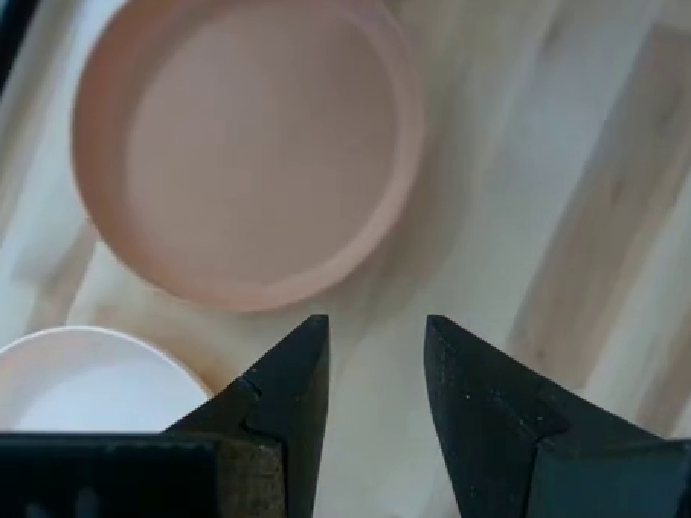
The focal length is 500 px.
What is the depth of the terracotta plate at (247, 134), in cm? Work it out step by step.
Actual span ≈ 18.8 cm
Edges: (72, 142), (421, 142)
Apparent span = 421 - 72 = 349 px
Distance = focal length · actual span / apparent span = 500 · 18.8 / 349 = 26.9 cm
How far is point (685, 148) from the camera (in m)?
0.235
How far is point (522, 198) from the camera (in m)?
0.246
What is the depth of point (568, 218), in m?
0.243
